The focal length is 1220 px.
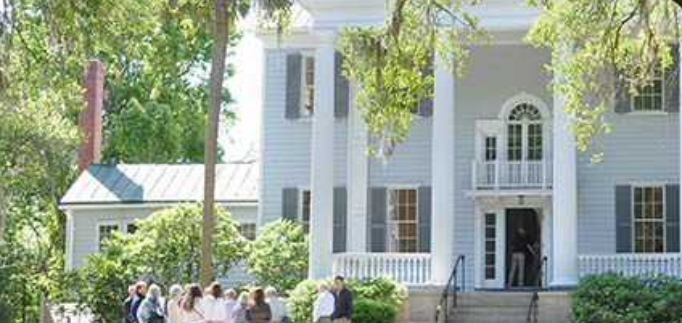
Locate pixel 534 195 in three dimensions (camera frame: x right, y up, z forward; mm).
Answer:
(4255, -749, 26653)

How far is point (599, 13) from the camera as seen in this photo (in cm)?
1476

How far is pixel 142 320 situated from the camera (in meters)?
18.7

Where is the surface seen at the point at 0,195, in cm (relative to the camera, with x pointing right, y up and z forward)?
(-790, -78, 2964)

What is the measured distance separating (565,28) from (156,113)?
3170cm

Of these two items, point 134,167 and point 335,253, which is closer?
point 335,253

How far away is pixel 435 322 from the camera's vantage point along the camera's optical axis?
2326 cm

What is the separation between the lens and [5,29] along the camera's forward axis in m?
15.5

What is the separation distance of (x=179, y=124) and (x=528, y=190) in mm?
22106

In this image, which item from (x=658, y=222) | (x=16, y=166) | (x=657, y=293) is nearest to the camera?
(x=657, y=293)

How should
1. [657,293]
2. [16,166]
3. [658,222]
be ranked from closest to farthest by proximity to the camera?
[657,293] → [658,222] → [16,166]

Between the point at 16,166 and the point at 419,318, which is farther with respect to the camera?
the point at 16,166

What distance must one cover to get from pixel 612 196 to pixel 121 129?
78.6 feet

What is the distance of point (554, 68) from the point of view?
687 inches

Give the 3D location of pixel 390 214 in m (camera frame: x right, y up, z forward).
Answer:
(1.14, -1.22, 28.28)

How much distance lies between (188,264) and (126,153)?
62.6 feet

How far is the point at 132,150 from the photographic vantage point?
4599cm

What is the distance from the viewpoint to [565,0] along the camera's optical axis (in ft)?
50.7

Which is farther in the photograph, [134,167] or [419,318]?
[134,167]

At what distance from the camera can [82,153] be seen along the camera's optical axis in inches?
1530

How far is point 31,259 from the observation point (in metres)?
42.1

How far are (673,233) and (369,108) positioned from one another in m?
12.9

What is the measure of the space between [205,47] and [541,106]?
74.3ft
